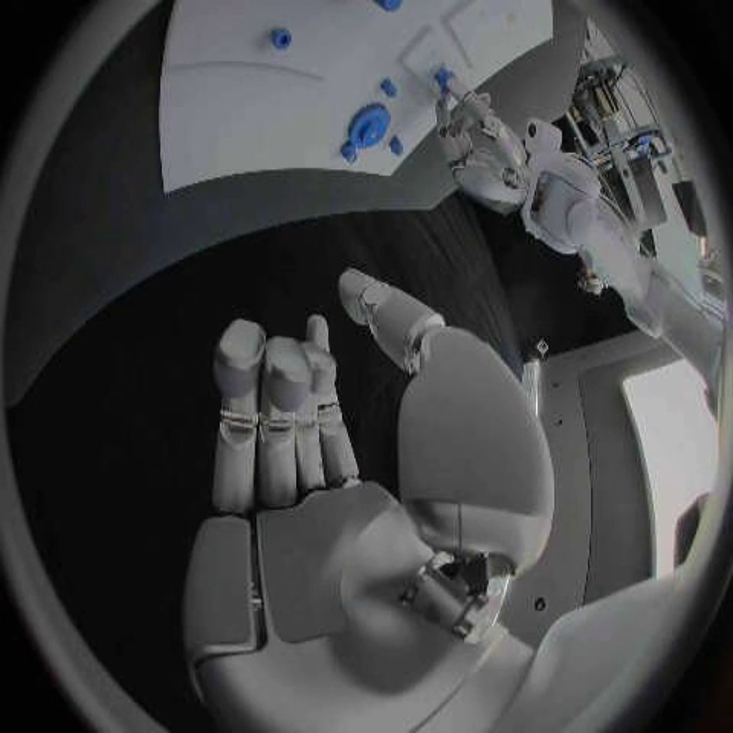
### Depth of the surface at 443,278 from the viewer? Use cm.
About 132.4 cm

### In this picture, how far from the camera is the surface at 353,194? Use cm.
About 35.5 cm

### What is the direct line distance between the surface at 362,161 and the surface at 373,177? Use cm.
About 7.5 cm

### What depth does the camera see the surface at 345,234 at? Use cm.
About 82.2 cm

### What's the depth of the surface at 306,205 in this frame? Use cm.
About 30.3 cm

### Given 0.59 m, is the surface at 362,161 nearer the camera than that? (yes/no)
Yes

